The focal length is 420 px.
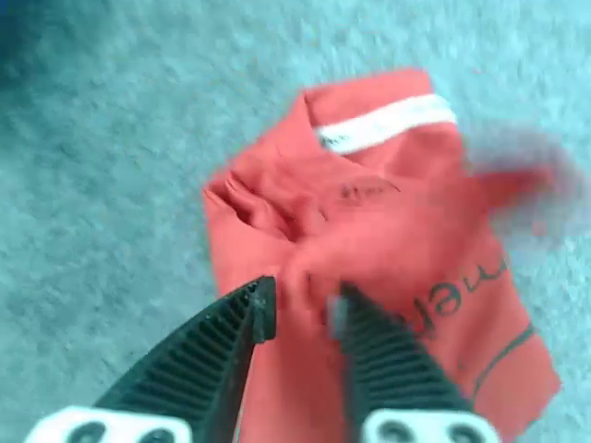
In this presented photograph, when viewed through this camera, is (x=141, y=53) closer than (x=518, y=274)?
Yes

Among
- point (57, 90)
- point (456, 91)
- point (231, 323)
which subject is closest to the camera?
point (231, 323)

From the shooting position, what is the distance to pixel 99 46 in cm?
15.8

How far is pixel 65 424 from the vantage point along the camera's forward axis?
0.069 meters

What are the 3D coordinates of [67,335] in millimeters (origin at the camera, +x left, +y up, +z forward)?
(96, -46, 169)

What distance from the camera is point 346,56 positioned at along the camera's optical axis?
0.566 ft

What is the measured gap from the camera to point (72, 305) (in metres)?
0.168

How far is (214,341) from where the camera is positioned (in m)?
0.100

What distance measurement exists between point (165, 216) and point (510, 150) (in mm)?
153

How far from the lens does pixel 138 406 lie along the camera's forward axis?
3.11 inches

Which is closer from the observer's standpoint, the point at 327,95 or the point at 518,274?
the point at 327,95

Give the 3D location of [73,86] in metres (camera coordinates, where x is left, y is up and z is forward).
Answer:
(0.088, 0.052, 0.159)

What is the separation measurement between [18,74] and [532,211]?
0.222 m

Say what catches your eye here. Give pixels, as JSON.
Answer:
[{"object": "red shirt", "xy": [369, 231]}]

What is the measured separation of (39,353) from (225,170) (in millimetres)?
106

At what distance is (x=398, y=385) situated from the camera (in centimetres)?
8.7

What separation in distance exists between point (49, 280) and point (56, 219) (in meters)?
0.025

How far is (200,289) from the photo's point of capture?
175 millimetres
